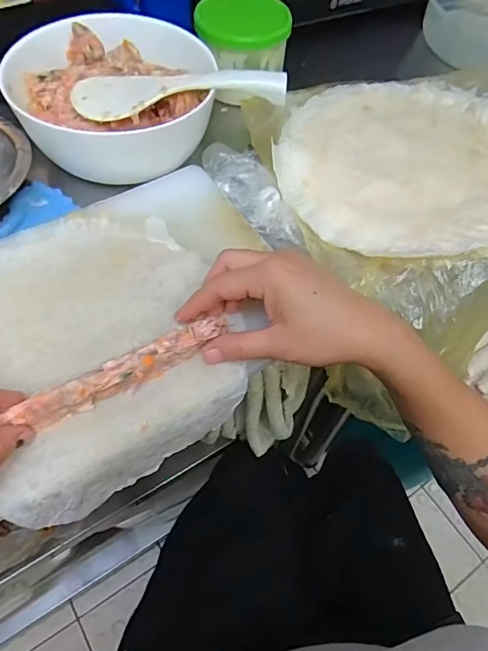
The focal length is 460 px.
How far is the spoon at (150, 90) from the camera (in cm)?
40.7
